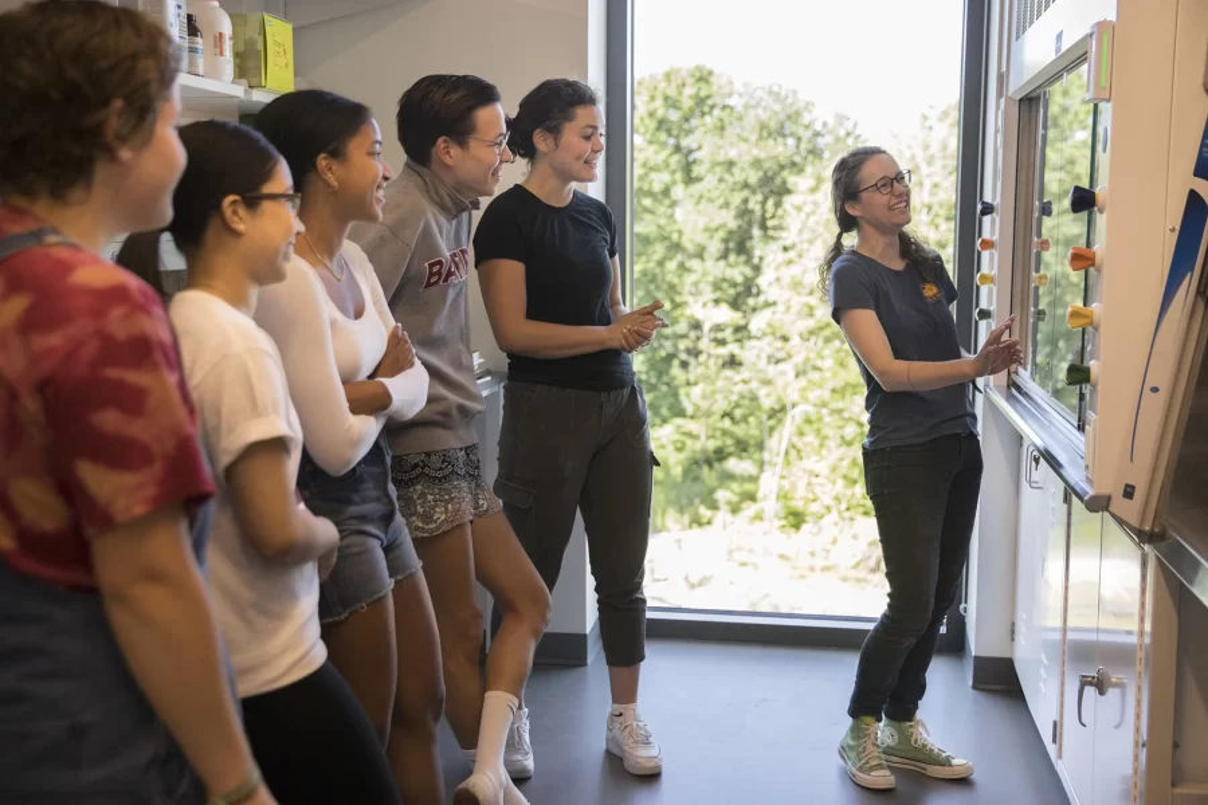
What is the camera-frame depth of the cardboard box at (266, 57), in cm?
281.6
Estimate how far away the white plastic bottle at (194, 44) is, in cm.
249.6
